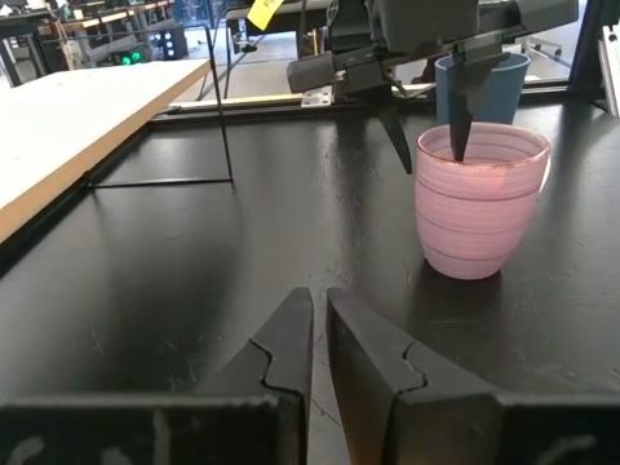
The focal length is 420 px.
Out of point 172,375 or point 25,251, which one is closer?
point 172,375

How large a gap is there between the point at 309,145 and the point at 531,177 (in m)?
0.367

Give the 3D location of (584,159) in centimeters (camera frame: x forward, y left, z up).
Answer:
(50.3, -31.6, 8.5)

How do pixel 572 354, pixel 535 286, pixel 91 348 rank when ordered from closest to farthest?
pixel 572 354
pixel 91 348
pixel 535 286

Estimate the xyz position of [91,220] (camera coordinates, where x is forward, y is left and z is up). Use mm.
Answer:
(466, 254, 14)

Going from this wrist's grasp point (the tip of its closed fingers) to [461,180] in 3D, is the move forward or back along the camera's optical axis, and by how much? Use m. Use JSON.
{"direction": "forward", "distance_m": 0.176}

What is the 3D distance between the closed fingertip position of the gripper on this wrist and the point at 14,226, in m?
0.162

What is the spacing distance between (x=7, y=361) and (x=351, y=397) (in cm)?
31.6

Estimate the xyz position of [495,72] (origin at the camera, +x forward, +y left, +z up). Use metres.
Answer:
(0.403, -0.173, 0.150)

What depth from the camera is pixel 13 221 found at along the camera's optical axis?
185 mm

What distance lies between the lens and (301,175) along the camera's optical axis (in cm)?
52.6

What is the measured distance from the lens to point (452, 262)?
0.332 m

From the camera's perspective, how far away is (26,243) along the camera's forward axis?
43.0 centimetres

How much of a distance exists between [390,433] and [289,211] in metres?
0.394

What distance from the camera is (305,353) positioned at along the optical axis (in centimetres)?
7.1

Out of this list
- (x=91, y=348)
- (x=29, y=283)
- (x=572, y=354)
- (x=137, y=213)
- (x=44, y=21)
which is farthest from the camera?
(x=44, y=21)

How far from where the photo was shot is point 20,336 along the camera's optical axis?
31.1cm

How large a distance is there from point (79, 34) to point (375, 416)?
5151 millimetres

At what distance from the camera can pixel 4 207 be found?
17.7 centimetres

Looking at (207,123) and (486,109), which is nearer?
(486,109)

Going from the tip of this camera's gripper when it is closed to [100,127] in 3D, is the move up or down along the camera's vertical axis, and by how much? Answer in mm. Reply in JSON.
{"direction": "up", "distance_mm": 90}

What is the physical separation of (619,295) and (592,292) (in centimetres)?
1.7

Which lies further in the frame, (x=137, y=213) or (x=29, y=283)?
(x=137, y=213)

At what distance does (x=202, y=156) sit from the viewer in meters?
0.601

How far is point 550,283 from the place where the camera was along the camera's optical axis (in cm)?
32.6

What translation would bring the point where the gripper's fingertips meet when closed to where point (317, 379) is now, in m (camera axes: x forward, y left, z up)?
(0.153, -0.002, -0.072)

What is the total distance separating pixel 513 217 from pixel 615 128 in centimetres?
39.5
